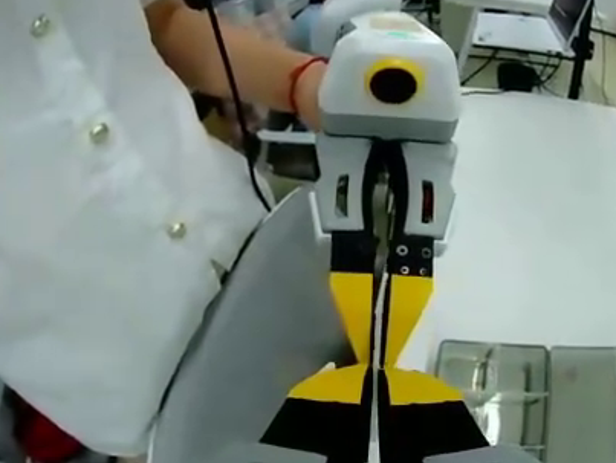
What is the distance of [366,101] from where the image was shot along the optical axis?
14.6 cm

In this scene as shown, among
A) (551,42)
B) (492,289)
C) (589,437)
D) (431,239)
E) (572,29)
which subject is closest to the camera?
(431,239)

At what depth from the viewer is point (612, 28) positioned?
2.214 meters

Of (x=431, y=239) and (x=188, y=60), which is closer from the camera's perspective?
(x=431, y=239)

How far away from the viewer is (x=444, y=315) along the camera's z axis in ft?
1.126

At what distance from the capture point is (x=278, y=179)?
121.8 centimetres

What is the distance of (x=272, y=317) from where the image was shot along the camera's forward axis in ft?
0.983

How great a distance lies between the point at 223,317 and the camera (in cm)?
26.5

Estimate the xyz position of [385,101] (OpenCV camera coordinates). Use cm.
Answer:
(3.5, -6.2, 14.2)

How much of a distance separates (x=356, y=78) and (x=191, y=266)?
6.43 inches

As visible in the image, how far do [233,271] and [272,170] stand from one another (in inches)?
38.76

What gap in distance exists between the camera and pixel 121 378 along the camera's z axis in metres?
0.174

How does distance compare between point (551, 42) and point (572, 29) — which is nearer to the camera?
point (572, 29)

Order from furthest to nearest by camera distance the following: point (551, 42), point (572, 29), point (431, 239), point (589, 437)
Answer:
point (551, 42) → point (572, 29) → point (589, 437) → point (431, 239)

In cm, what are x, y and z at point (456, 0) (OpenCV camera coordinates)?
(81.5, -140.4, 142.5)

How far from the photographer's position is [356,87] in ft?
0.462

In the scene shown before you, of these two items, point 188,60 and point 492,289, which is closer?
point 188,60

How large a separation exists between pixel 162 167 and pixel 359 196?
0.132 metres

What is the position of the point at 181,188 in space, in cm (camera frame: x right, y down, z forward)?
(-8.9, -2.8, 21.1)

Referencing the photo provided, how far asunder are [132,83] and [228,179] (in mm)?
114

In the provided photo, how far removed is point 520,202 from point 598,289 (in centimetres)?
18.1

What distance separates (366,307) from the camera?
14.5 centimetres

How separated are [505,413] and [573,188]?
0.376m
